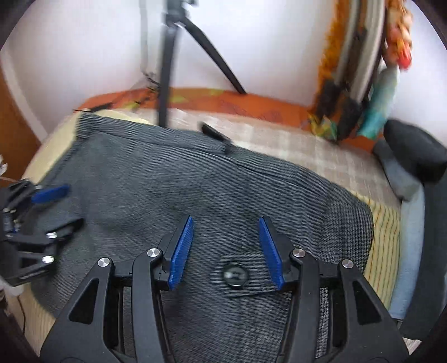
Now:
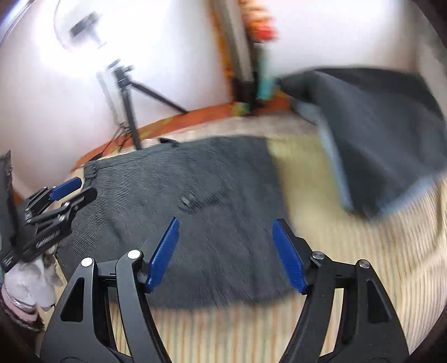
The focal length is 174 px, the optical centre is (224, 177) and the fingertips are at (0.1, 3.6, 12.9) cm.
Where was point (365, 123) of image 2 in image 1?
out of view
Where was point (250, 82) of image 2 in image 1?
[355, 103]
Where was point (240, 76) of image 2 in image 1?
[344, 87]
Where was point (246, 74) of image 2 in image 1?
[356, 91]
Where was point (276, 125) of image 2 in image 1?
[359, 172]
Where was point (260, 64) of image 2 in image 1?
[383, 93]
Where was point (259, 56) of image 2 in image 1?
[388, 84]
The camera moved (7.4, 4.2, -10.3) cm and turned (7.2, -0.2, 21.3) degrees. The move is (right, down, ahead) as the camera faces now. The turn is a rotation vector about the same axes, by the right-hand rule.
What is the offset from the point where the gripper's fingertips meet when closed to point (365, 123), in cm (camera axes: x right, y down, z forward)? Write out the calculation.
In image 1: out of view, so can't triangulate
Estimated depth ≈ 11.3 cm
Right of the camera ≈ 12.9 cm
Down from the camera ≈ -4.9 cm
Offset = (right, down, depth) - fingertips = (12.9, -4.9, 11.3) - (0.1, 3.6, 12.9) = (12.8, -8.5, -1.6) cm
Between the fingers? no
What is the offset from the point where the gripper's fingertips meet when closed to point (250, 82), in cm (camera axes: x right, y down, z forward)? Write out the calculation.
In image 1: (355, 103)
Lens distortion: too large to triangulate
Estimated depth ≈ 25.3 cm
Right of the camera ≈ 4.3 cm
Down from the camera ≈ -15.4 cm
Offset = (right, down, depth) - fingertips = (4.3, -15.4, 25.3) - (0.1, 3.6, 12.9) = (4.2, -19.0, 12.4) cm
Between the fingers? no
